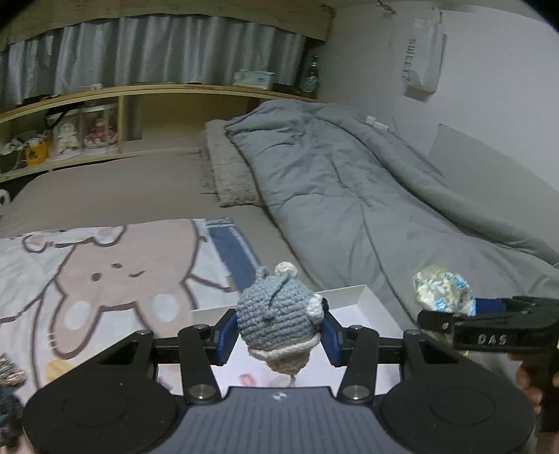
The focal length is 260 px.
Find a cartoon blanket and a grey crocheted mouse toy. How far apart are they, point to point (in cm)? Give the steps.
Cartoon blanket: pixel (76, 290), depth ≈ 36.8 cm
Grey crocheted mouse toy: pixel (280, 316), depth ≈ 12.5 cm
Gap in the image plane ≈ 37.5 cm
Depth gap = 36.8 - 12.5 = 24.3 cm
Total distance = √(gap in the image plane² + depth gap²) = √(37.5² + 24.3²) = 44.7 cm
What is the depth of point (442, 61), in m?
0.626
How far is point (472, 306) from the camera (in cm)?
20.9
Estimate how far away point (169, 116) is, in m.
1.062
